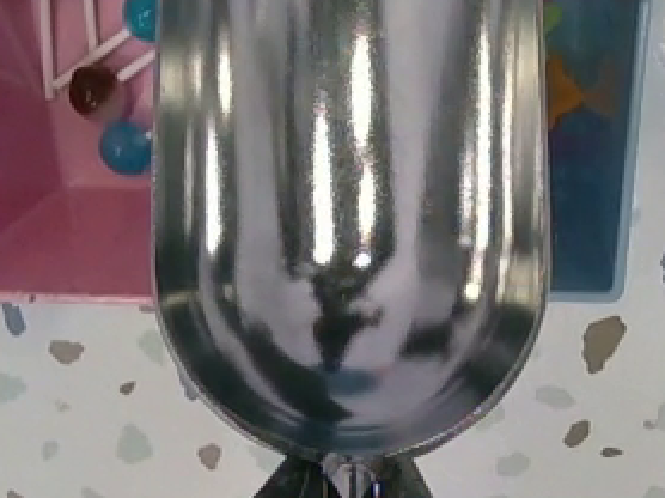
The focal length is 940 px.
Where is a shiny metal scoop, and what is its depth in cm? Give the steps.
Position in the image: (350, 209)
Edges: (156, 113), (544, 113)
Apparent size = 544 - 156 = 388 px
Actual size ~ 5.4 cm
Distance from the camera = focal length * actual size / apparent size = 940 * 5.4 / 388 = 13.1 cm
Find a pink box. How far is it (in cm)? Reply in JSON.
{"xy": [15, 209], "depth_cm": 23.3}
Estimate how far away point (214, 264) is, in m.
0.125
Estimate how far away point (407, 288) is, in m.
0.125
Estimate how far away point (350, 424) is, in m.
0.127
